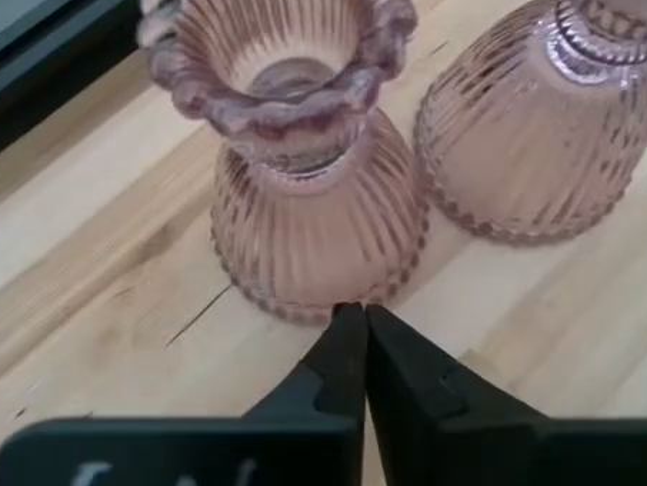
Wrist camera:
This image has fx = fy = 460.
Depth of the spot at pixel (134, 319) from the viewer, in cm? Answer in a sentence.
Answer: The depth is 14.3 cm.
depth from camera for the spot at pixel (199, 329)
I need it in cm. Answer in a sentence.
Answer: I'd say 14.1 cm.
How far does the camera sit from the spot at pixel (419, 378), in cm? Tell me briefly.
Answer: 6.9 cm or so.
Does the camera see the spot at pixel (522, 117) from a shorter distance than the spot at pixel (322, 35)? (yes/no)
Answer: no
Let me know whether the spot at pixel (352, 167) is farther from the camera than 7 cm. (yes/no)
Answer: yes
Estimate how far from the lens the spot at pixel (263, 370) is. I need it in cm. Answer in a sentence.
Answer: It's about 13.7 cm away.
